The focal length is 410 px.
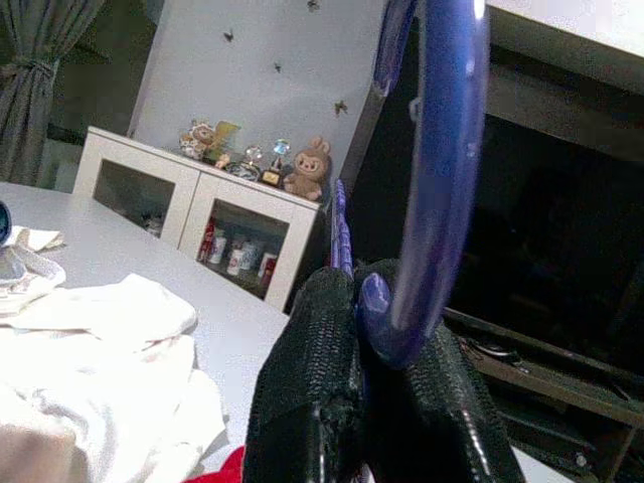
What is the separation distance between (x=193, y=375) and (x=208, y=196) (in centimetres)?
91.5

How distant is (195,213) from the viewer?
4.149ft

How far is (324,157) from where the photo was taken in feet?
4.987

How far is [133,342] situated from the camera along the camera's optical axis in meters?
0.403

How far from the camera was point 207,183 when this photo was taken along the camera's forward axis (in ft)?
4.106

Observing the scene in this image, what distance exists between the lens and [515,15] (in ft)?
4.090

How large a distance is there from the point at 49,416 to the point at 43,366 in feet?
0.196

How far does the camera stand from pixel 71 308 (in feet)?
1.296

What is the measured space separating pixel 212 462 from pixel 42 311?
21.9cm

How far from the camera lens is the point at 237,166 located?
129.9 cm

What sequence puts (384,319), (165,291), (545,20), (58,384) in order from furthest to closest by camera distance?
(545,20)
(165,291)
(58,384)
(384,319)

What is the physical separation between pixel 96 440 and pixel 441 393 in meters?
0.276

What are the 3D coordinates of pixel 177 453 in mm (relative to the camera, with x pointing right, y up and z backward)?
(-102, -155, -285)

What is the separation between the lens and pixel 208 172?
1.250 meters

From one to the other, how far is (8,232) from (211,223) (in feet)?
2.763

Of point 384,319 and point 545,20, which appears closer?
point 384,319

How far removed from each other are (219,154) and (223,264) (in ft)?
1.505

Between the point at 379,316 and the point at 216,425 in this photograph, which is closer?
the point at 379,316

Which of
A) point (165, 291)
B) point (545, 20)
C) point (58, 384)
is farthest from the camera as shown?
point (545, 20)

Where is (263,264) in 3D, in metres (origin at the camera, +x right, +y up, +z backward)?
(-0.194, -0.097, -1.355)

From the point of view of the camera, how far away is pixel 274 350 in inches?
2.68

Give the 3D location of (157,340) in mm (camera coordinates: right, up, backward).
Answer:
(-173, -112, -426)

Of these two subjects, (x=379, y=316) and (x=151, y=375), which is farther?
(x=151, y=375)
